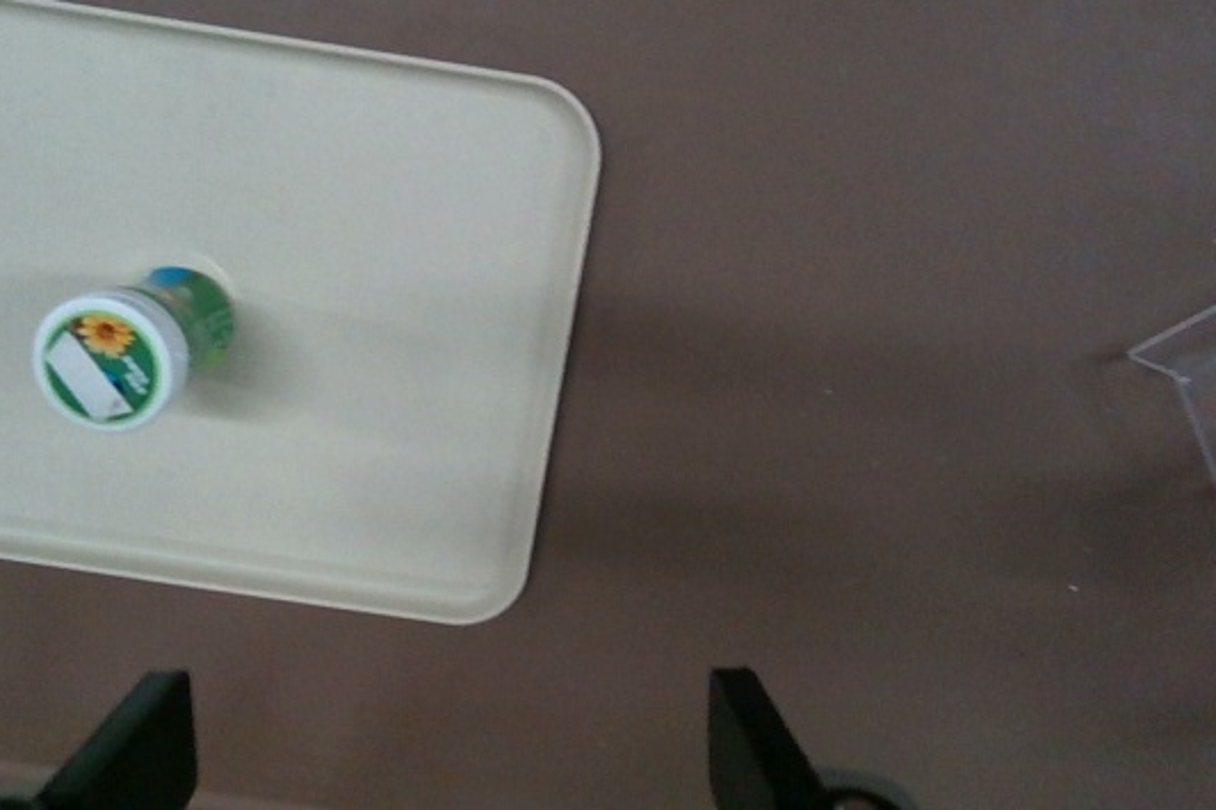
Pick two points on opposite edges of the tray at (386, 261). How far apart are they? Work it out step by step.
Real size: about 27.3 cm
Opposite edges: (103, 570), (191, 25)
Size in pixels = sqrt((191 - 103)^2 + (570 - 25)^2) = 552 px
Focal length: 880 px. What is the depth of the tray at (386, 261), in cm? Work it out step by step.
Distance = focal length * real size / size in pixels = 880 * 27.3 / 552 = 43.5 cm
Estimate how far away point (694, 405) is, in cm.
42.9
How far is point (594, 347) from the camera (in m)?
0.42
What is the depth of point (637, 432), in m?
0.43
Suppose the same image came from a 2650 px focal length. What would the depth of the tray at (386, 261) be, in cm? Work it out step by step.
Distance = focal length * real size / size in pixels = 2650 * 27.3 / 552 = 131.1 cm
